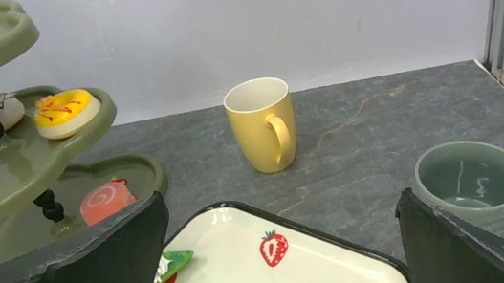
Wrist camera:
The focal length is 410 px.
Input: Trimming the picture strip by strip from its top, does the pink roll survive longer than the yellow tart? Answer in JSON.
Output: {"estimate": "yes"}
Input: Which has less clearance from the photo's bottom edge, the pink roll or the yellow tart? Answer in JSON.
Output: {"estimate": "the pink roll"}
